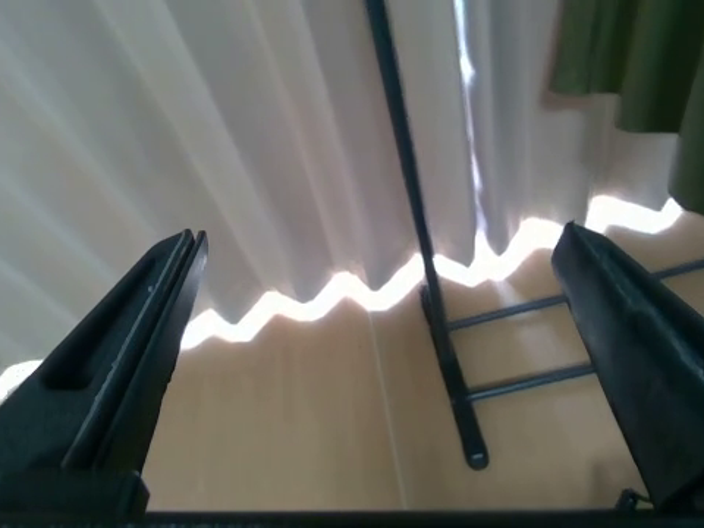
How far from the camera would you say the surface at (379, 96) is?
81.7 cm
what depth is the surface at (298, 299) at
112.5 cm
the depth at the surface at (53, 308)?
104.7 cm
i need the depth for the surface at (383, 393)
95.8 cm
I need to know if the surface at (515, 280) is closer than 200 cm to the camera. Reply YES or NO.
YES
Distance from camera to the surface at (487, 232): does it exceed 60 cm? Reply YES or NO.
YES
